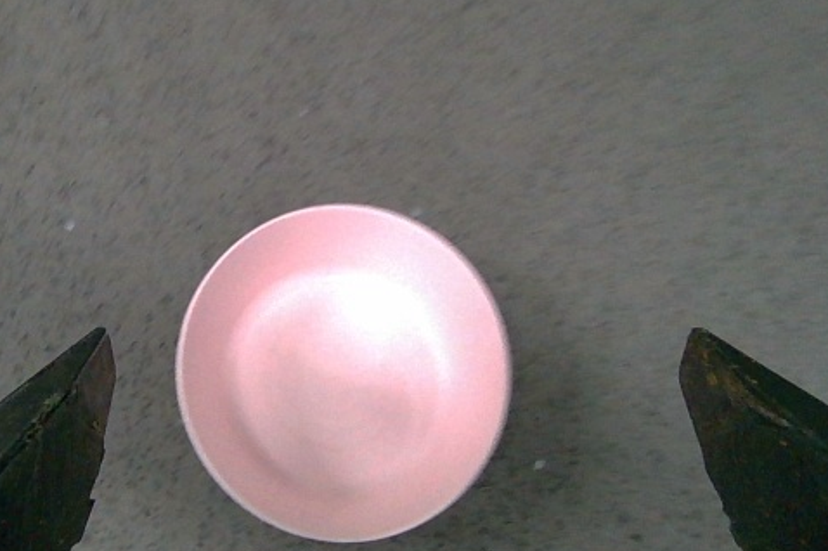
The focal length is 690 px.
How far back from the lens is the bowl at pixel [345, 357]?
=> about 29.5 centimeters
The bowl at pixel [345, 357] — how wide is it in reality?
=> about 12.1 centimeters
